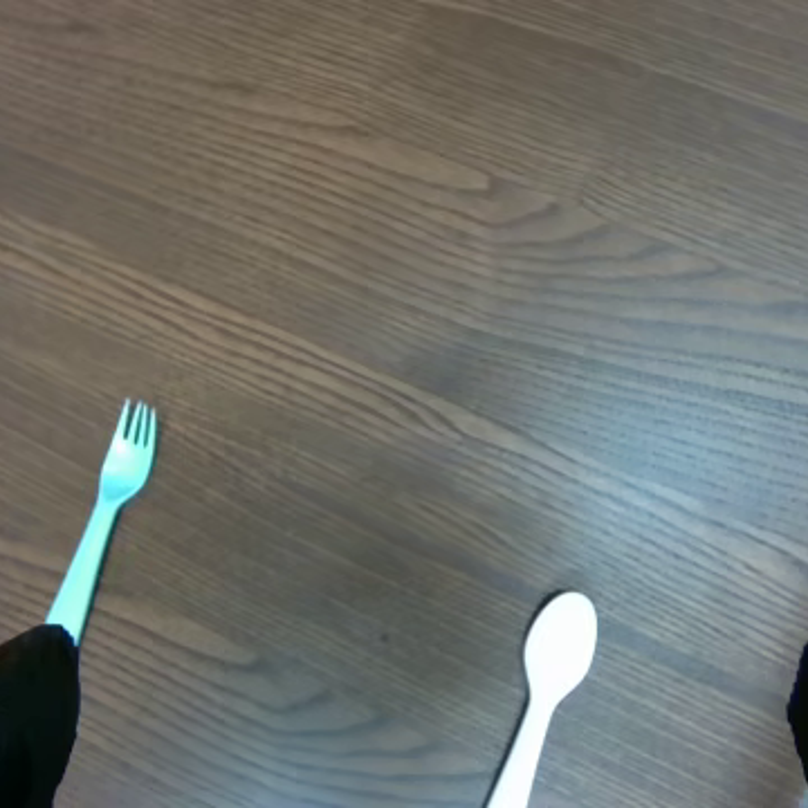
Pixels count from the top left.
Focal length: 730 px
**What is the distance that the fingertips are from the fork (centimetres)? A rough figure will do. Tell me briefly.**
roughly 34 centimetres

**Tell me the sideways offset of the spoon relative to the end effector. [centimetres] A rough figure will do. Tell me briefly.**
6 centimetres right.

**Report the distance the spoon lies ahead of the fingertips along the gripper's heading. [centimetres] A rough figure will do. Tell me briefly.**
Approximately 20 centimetres.

